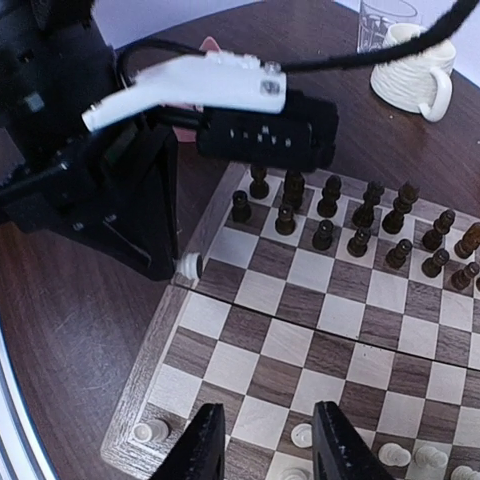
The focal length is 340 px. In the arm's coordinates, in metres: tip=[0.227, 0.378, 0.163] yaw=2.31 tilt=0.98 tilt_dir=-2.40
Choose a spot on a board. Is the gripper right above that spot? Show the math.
Board: at (286, 325)
Spot straight below the gripper: (271, 424)
Offset right in the picture ≈ 0.012 m
Offset up in the picture ≈ 0.069 m
Picture right, in the arm's axes = (cos(yaw), sin(yaw)) = (cos(2.31), sin(2.31)) = (-0.674, 0.739)
Picture up, in the arm's axes = (-sin(yaw), cos(yaw)) = (-0.739, -0.674)
Move = offset right × picture right + offset up × picture up = 0.012 × (-0.674, 0.739) + 0.069 × (-0.739, -0.674) = (-0.059, -0.038) m
Target = tip + move = (0.227, 0.378) + (-0.059, -0.038) = (0.168, 0.340) m
Length of the move = √((-0.059)² + (-0.038)²) = 0.070 m
Lined up (within 0.02 m)? 0.070 ≥ 0.02, so no
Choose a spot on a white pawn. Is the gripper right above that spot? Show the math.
White pawn: at (393, 455)
Spot straight below the gripper: (271, 424)
Offset right in the picture ≈ 0.078 m
Offset up in the picture ≈ -0.028 m
Picture right, in the arm's axes = (cos(yaw), sin(yaw)) = (cos(2.31), sin(2.31)) = (-0.674, 0.739)
Picture up, in the arm's axes = (-sin(yaw), cos(yaw)) = (-0.739, -0.674)
Move = offset right × picture right + offset up × picture up = 0.078 × (-0.674, 0.739) + (-0.028) × (-0.739, -0.674) = (-0.032, 0.077) m
Target = tip + move = (0.227, 0.378) + (-0.032, 0.077) = (0.195, 0.455) m
Length of the move = √((-0.032)² + 0.077²) = 0.083 m
Lined up (within 0.02 m)? 0.083 ≥ 0.02, so no
